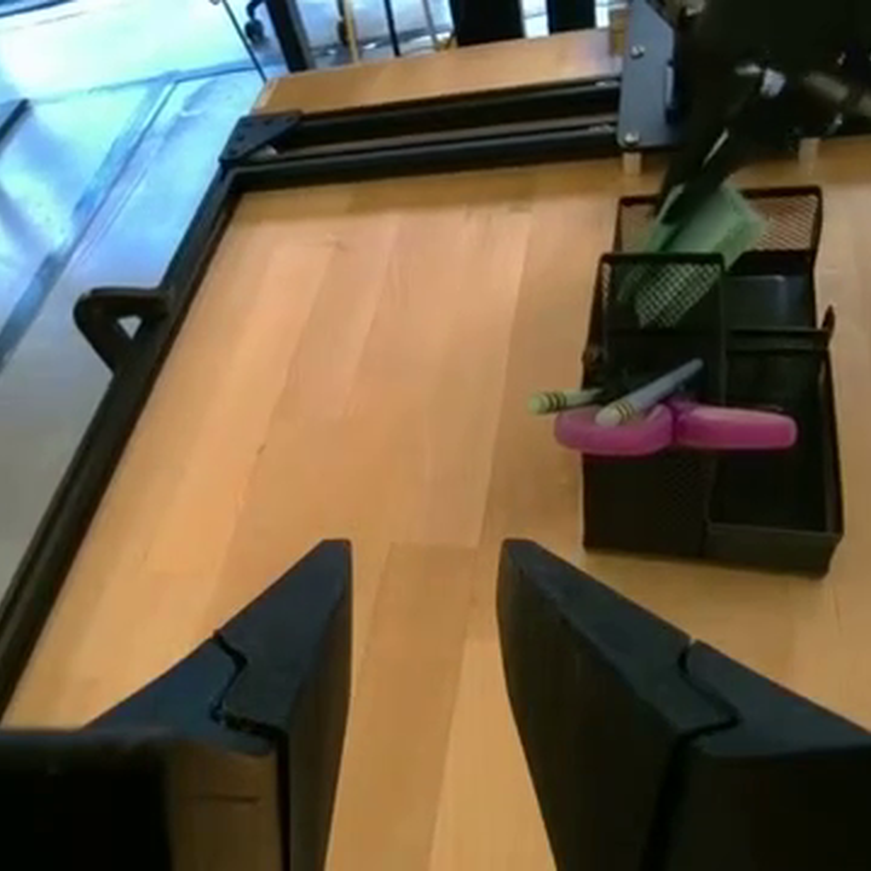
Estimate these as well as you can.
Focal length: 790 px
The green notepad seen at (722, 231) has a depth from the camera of 36.0 centimeters.
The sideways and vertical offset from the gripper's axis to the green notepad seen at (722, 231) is 16.1 centimeters to the right and 2.5 centimeters up.
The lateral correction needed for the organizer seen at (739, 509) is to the right.
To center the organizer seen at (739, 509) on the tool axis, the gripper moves 17.0 centimeters to the right and 9.7 centimeters down.
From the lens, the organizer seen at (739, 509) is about 36.2 centimeters away.
